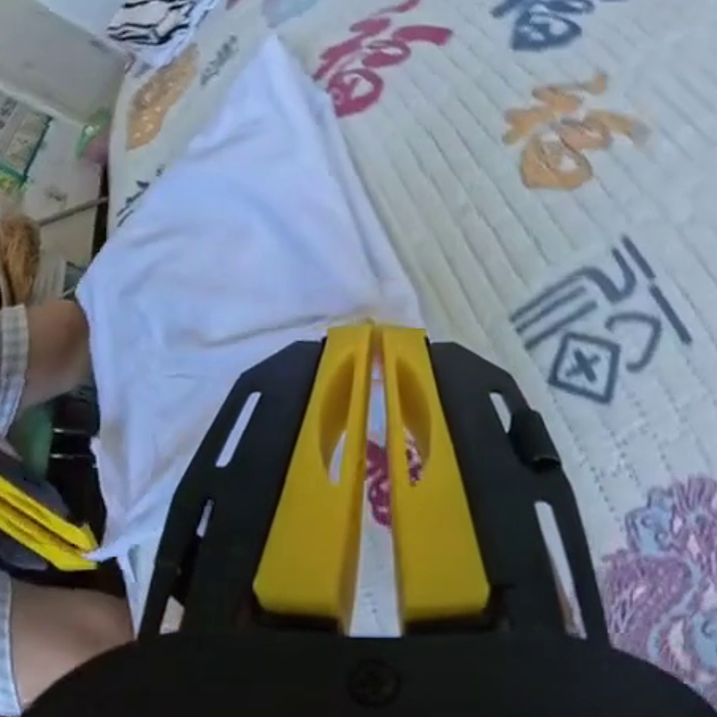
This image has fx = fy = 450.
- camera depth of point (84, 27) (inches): 76
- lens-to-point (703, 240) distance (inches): 5
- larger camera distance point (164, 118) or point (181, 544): point (164, 118)
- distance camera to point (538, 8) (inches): 7
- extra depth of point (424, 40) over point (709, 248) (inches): 4
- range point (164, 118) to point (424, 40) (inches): 15
